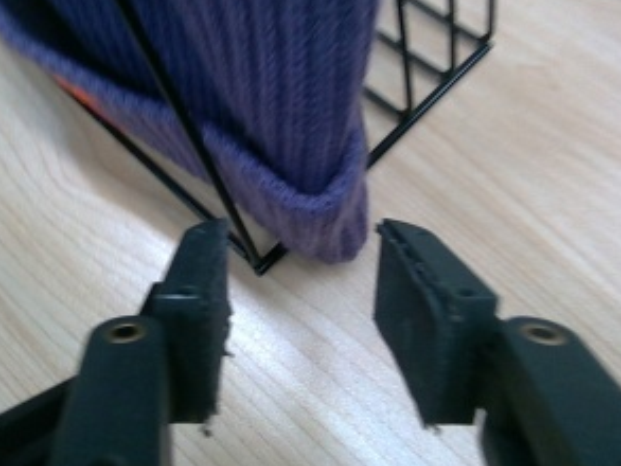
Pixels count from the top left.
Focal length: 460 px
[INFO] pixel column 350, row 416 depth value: 15.6 cm
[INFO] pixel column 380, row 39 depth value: 22.4 cm
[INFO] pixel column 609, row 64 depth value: 23.2 cm
